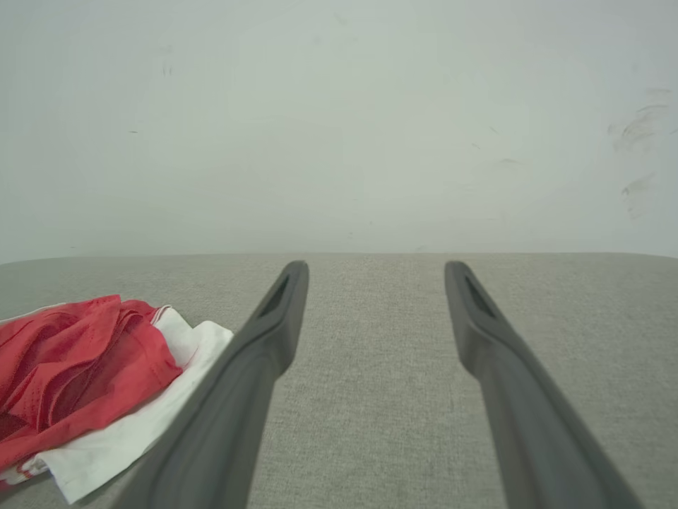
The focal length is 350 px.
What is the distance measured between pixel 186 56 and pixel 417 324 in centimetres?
56.1

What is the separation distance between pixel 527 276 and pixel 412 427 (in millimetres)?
224

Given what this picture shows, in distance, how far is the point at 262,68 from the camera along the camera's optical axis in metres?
0.548

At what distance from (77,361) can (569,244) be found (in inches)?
26.19

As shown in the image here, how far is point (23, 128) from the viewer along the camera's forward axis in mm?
698

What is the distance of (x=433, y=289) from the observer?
345 mm

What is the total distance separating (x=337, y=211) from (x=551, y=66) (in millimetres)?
399

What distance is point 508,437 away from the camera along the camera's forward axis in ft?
0.206

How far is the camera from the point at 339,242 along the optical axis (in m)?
0.659

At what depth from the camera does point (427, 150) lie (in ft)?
1.791

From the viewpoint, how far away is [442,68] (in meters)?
0.489

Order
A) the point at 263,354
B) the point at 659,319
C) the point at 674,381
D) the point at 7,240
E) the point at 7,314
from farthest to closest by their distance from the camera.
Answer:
the point at 7,240
the point at 7,314
the point at 659,319
the point at 674,381
the point at 263,354

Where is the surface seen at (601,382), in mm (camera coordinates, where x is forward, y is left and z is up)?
(221, -184, -91)

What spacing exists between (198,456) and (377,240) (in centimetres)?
59.1

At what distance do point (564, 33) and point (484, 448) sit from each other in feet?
1.749

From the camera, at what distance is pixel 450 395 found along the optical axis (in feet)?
0.756

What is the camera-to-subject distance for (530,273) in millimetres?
353

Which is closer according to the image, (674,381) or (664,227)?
(674,381)

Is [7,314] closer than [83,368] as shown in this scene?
No

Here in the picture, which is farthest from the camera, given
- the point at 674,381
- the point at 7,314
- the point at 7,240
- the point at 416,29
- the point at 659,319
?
the point at 7,240

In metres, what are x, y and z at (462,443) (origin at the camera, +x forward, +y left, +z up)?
(0.201, -0.075, -0.115)

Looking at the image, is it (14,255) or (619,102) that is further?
(14,255)

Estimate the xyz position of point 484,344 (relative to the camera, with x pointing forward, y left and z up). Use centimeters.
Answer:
(7.7, -3.4, -2.1)
